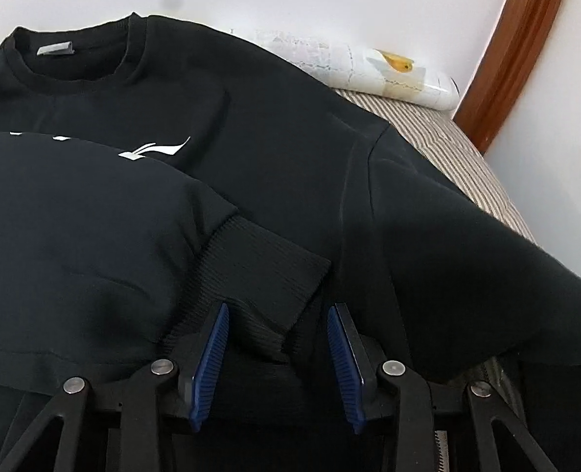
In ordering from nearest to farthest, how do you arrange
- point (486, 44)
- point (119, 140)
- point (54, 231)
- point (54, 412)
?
point (54, 412), point (54, 231), point (119, 140), point (486, 44)

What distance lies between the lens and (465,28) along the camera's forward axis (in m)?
0.29

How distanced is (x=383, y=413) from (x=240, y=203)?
0.428 feet

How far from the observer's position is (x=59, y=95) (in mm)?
201

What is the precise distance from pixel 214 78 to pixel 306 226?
0.17 meters

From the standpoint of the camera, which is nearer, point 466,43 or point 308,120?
point 308,120

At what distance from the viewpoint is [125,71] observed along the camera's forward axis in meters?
0.22

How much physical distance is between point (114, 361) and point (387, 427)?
0.323ft

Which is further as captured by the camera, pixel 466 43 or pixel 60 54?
pixel 466 43

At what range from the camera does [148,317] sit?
0.357 ft

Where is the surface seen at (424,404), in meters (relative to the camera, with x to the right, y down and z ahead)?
(0.033, 0.041, 0.060)

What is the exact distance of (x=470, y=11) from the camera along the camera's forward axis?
268 mm

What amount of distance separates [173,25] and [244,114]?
129 millimetres

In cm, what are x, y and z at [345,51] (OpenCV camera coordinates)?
(6.6, -21.5, 30.2)

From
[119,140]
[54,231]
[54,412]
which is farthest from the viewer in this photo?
[119,140]

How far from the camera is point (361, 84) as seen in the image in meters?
0.29

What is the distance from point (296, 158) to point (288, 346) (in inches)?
4.62

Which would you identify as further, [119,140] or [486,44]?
[486,44]

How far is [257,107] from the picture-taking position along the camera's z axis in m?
0.22

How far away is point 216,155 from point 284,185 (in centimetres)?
5.1

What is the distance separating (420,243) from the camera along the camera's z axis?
5.12 inches

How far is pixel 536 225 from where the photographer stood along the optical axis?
0.33 m

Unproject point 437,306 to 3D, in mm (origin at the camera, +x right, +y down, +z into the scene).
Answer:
(65, 31, 120)
